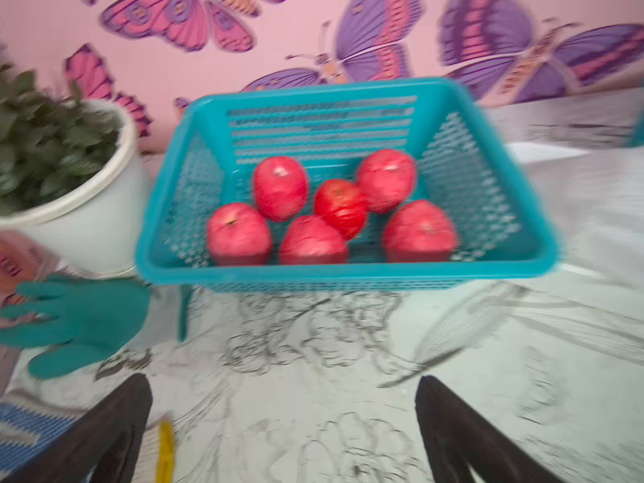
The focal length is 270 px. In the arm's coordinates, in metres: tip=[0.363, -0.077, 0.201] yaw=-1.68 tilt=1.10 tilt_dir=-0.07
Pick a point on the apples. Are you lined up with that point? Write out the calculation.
Apples: at (339, 206)
Where the gripper would land if lowered vertically: (300, 426)
Error right in the picture ≈ 0.053 m
Error up in the picture ≈ 0.189 m
Picture right, in the arm's axes = (cos(yaw), sin(yaw)) = (cos(-1.68), sin(-1.68)) = (-0.109, -0.994)
Picture up, in the arm's axes = (-sin(yaw), cos(yaw)) = (0.994, -0.109)
Move = error right × picture right + error up × picture up = 0.053 × (-0.109, -0.994) + 0.189 × (0.994, -0.109) = (0.182, -0.073) m
New position = tip + move = (0.363, -0.077) + (0.182, -0.073) = (0.545, -0.150) m
Length of the move = √(0.182² + (-0.073)²) = 0.196 m
Lined up (within 0.02 m)? 0.196 ≥ 0.02, so no
